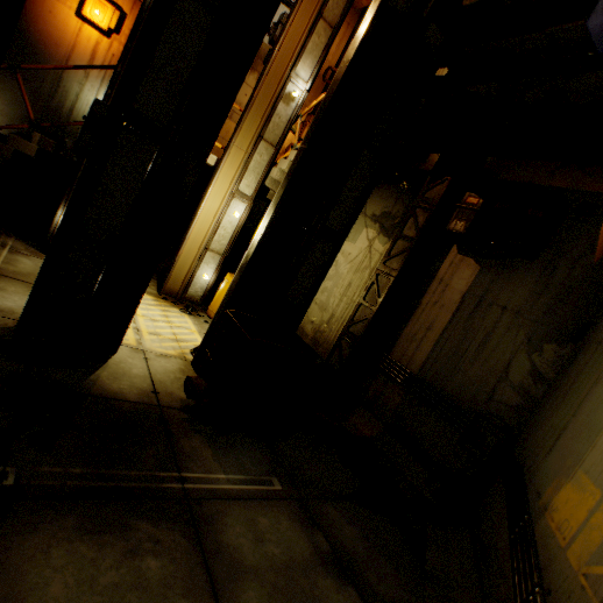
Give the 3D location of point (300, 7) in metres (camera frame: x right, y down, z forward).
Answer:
(-0.03, -6.52, 8.25)

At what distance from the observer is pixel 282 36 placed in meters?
8.14

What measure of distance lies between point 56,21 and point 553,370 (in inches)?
474

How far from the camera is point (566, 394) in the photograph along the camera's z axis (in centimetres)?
457

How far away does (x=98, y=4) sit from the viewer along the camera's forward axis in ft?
27.6

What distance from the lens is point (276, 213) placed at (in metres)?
5.83

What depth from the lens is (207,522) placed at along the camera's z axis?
136 inches

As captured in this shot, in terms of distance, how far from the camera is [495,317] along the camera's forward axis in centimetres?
609

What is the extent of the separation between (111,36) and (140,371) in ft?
28.0

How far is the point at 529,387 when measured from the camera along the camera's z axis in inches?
213

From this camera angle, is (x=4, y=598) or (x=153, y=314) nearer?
(x=4, y=598)

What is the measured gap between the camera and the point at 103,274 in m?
4.60

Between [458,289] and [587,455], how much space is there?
144 inches

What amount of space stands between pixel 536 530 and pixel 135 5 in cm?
1239

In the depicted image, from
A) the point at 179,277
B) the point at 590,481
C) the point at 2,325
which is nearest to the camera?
the point at 590,481

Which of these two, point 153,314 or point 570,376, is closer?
point 570,376

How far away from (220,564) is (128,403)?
2.20 meters

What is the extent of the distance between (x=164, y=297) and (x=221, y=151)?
16.3 ft

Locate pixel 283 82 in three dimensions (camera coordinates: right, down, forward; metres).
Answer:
(-0.43, -5.02, 8.50)

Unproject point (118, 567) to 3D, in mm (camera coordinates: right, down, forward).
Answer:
(-1335, 1928, 2682)

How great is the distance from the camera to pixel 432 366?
6.64 m

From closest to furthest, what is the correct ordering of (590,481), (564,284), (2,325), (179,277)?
(590,481) < (2,325) < (564,284) < (179,277)

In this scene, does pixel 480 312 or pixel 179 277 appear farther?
pixel 179 277
